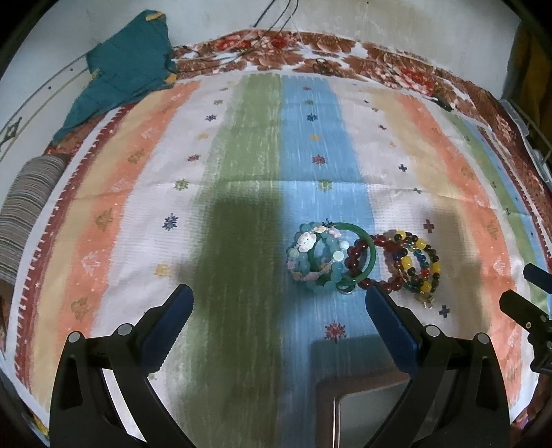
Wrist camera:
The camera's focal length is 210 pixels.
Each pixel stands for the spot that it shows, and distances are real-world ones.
Pixel (415, 94) and pixel (359, 75) are 198 mm apart.
The camera sees pixel (444, 271) at a depth of 209 mm.
Pixel (387, 193) lies at roughly 263 mm from the camera.
